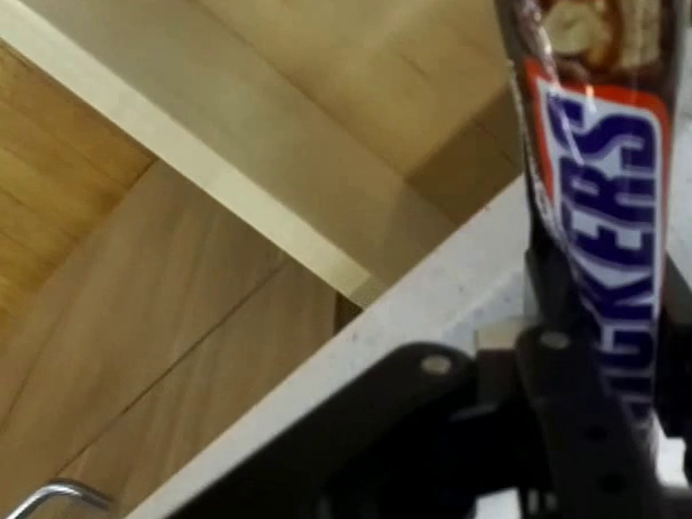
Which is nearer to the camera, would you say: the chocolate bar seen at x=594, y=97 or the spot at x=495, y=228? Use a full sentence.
Comparing how far the chocolate bar seen at x=594, y=97 and the spot at x=495, y=228 are from the camera, the nearer is the chocolate bar seen at x=594, y=97.

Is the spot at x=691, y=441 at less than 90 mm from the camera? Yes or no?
no

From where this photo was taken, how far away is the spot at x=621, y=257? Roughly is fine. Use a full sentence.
The spot at x=621, y=257 is at a depth of 13 cm.

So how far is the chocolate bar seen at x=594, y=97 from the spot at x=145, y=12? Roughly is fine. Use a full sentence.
Between the chocolate bar seen at x=594, y=97 and the spot at x=145, y=12, the distance is 20 cm.

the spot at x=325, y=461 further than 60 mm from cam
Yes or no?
yes

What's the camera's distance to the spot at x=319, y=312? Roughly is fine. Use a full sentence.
The z-distance from the camera to the spot at x=319, y=312 is 35 cm.

